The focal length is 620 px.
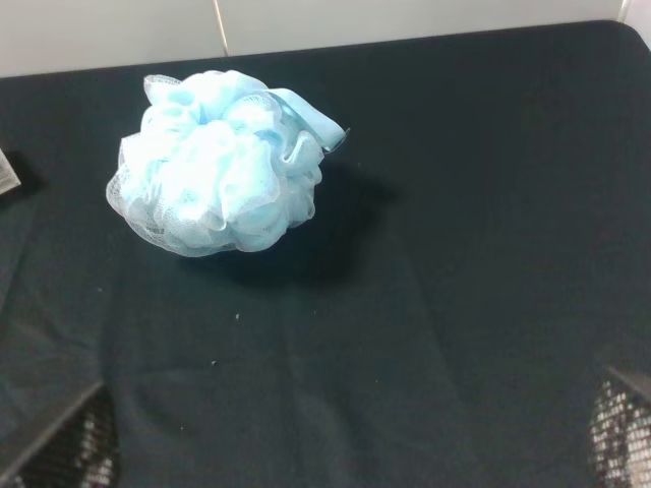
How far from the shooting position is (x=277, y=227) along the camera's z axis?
43.1cm

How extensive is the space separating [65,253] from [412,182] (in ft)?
0.934

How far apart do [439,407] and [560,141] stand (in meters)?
0.275

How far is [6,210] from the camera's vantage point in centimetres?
52.6

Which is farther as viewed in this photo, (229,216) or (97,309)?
(97,309)

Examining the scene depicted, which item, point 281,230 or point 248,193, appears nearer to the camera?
point 248,193

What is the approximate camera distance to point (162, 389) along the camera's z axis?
40.9cm

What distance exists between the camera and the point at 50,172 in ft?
1.820

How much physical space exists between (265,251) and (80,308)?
0.141 meters

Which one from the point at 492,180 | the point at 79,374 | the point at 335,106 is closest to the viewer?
the point at 79,374

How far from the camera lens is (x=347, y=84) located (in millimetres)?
612

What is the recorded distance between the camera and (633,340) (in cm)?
41.2

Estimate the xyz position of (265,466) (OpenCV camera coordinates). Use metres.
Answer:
(-0.037, 0.132, 0.373)

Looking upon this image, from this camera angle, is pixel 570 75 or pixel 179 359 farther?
pixel 570 75

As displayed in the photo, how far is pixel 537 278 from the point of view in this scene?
44.8cm

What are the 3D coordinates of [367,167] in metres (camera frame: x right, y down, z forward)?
(0.035, -0.067, 0.534)

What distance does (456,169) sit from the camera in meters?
0.525

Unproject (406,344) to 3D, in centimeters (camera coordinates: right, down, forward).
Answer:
(5.4, 6.7, 41.9)

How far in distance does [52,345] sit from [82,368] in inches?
1.29

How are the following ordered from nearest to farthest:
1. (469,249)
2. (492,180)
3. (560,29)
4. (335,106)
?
(469,249)
(492,180)
(335,106)
(560,29)

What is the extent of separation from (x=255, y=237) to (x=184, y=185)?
5.9cm

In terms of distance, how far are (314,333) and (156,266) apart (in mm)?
140

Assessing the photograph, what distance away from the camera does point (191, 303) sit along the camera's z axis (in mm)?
452
